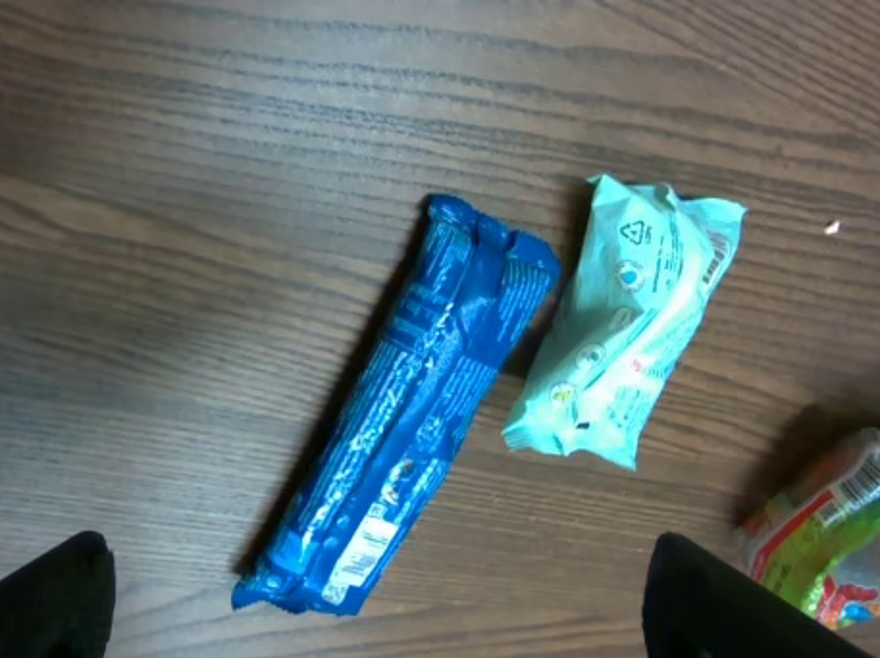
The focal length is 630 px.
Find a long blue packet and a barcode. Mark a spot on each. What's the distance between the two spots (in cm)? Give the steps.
Long blue packet: at (486, 278), depth ≈ 24.2 cm
Barcode: at (721, 241), depth ≈ 26.2 cm
Gap in the image plane ≈ 10.5 cm
Depth gap = 26.2 − 24.2 = 2.0 cm
Distance = √(gap in the image plane² + depth gap²) = √(10.5² + 2.0²) = 10.7 cm
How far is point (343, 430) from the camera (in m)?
0.25
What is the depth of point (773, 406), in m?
0.34
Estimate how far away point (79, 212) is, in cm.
21.8
